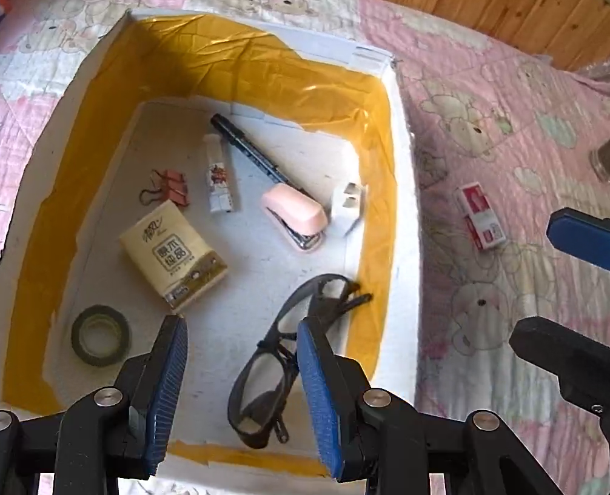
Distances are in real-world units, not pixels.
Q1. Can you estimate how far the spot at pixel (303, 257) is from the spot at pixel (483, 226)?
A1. 0.194 m

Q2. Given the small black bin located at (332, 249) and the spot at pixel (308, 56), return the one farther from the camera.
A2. There isn't a small black bin in this view.

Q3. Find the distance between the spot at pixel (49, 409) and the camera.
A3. 0.190 m

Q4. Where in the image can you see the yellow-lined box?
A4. (402, 217)

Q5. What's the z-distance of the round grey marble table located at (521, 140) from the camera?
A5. I can't answer that: there isn't a round grey marble table in the photo.

